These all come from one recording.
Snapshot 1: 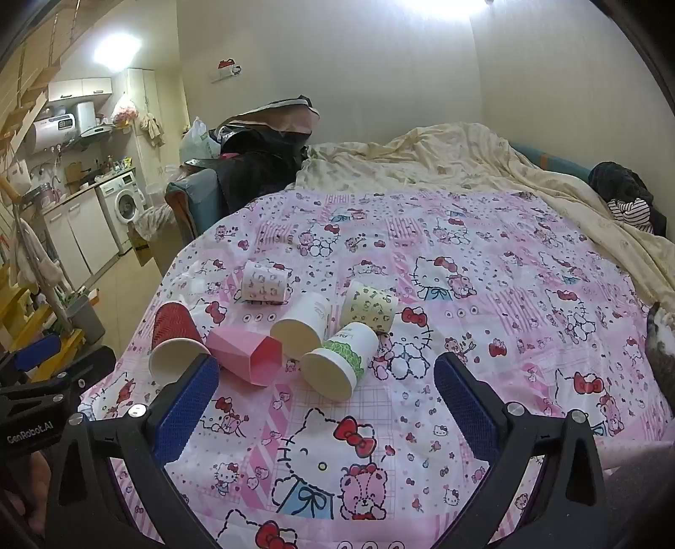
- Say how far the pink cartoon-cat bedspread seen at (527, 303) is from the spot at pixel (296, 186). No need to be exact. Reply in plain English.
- Roughly 34 inches in a straight line.
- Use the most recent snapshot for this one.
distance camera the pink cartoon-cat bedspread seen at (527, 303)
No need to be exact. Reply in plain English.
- About 13 inches.
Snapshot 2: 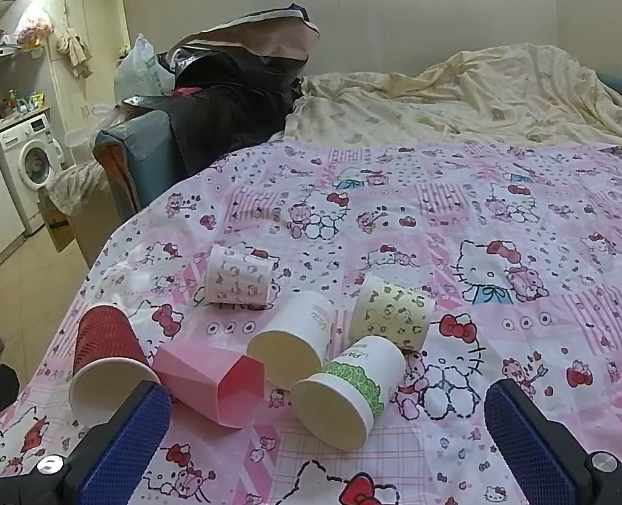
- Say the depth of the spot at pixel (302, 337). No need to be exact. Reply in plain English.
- Close to 12 inches.
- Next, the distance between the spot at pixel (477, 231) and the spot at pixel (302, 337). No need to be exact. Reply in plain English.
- Somewhere around 14 inches.
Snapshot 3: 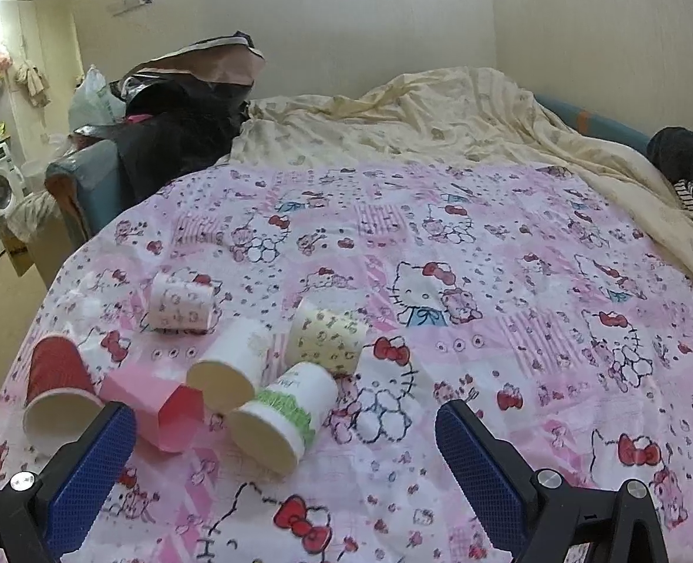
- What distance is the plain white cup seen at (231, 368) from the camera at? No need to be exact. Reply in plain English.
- The plain white cup seen at (231, 368) sits about 11 inches away.
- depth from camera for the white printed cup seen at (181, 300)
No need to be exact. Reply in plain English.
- 15 inches.
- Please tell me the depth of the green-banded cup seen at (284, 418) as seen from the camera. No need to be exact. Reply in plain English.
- Estimated at 10 inches.
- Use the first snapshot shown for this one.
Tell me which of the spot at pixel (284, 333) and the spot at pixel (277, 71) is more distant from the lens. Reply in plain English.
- The spot at pixel (277, 71) is the farther one.
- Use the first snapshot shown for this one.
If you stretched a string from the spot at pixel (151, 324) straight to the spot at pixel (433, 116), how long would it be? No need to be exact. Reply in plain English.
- approx 70 inches
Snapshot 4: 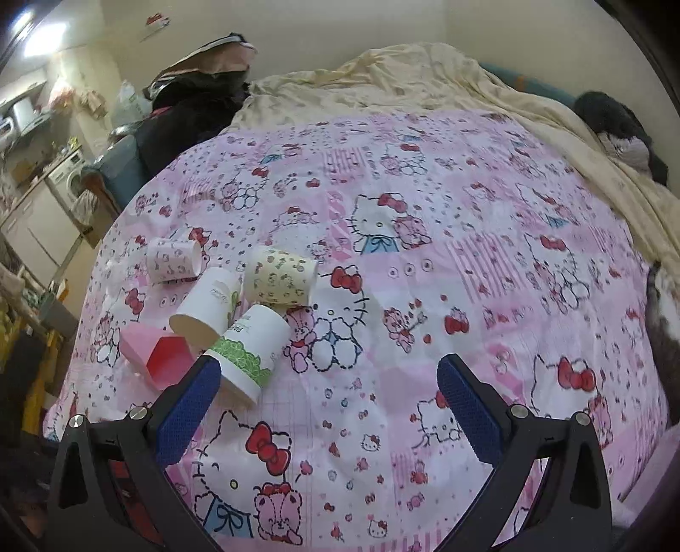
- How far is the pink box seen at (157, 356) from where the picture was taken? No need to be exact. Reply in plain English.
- Estimated at 9 inches.
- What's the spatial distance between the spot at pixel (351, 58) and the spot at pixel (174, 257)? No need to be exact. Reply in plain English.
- About 58 inches, straight-line.
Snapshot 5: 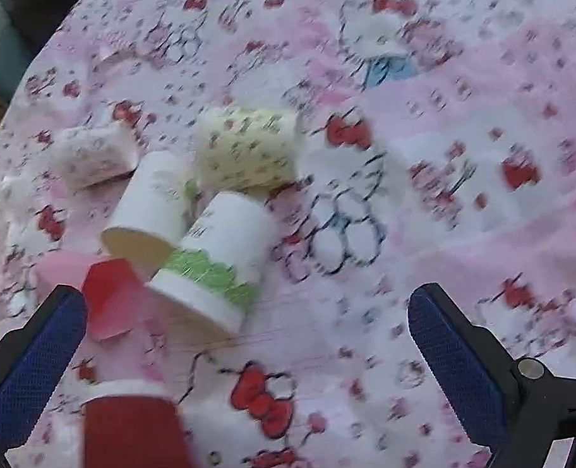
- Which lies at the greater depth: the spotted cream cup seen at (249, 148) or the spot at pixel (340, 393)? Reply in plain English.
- The spotted cream cup seen at (249, 148) is deeper.
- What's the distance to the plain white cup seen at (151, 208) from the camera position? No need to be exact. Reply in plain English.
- It's about 10 inches away.
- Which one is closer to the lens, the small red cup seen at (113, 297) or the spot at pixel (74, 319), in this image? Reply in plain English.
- Looks like the spot at pixel (74, 319).
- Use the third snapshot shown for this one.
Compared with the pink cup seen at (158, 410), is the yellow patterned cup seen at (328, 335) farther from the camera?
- Yes
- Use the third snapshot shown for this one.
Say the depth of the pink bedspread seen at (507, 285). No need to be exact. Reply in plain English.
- Around 18 inches.
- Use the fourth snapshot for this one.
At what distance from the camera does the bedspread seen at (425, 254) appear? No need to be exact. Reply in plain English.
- Estimated at 12 inches.
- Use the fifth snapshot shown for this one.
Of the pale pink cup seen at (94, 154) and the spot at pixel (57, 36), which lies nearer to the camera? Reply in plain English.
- The pale pink cup seen at (94, 154) is nearer.
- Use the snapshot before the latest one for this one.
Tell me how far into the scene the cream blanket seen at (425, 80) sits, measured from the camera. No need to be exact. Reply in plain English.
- Depth: 36 inches.
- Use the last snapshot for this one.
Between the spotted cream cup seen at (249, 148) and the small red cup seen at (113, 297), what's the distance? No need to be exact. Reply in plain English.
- Somewhere around 6 inches.
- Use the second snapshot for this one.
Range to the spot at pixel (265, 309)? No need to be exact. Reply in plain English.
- The depth is 17 inches.
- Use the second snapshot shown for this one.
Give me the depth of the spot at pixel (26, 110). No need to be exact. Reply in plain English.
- Roughly 85 inches.
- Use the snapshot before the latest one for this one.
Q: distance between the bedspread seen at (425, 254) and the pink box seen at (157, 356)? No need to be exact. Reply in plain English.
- Roughly 13 inches in a straight line.
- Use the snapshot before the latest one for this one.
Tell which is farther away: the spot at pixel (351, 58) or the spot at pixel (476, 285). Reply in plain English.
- The spot at pixel (351, 58) is the farther one.
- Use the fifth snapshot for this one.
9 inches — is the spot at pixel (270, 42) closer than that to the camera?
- No
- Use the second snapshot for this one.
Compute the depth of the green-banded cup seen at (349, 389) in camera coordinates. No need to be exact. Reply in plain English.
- Roughly 10 inches from the viewpoint.
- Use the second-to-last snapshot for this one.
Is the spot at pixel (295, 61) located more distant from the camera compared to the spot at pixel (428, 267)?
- Yes
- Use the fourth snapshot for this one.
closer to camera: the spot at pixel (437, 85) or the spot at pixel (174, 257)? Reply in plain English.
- Going with the spot at pixel (174, 257).
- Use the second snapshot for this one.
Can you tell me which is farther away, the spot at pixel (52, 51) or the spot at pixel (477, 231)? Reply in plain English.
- The spot at pixel (52, 51) lies farther out.
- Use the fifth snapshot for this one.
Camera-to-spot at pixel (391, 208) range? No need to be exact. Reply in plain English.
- 10 inches.
